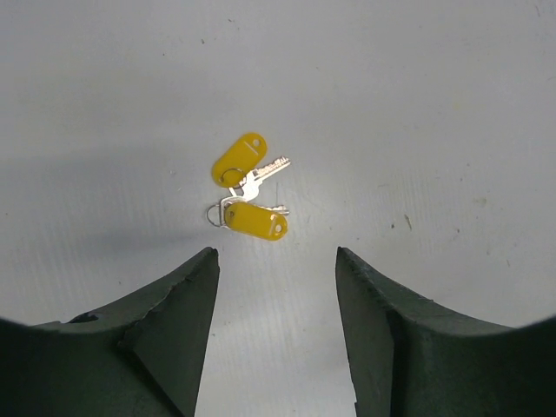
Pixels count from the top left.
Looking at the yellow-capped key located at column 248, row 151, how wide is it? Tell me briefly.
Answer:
roughly 22 mm
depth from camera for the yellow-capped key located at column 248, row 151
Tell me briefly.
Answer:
The yellow-capped key located at column 248, row 151 sits about 254 mm away.
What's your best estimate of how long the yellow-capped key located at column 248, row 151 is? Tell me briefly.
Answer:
It measures roughly 49 mm.
